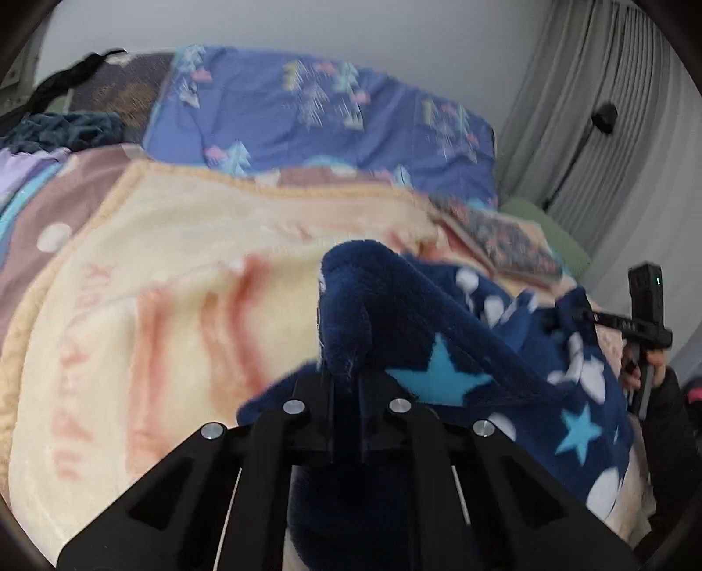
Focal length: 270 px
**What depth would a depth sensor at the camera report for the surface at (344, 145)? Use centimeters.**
roughly 86.7 centimeters

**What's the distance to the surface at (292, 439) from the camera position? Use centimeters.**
roughly 6.7 centimeters

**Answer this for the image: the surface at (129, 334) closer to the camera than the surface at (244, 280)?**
yes

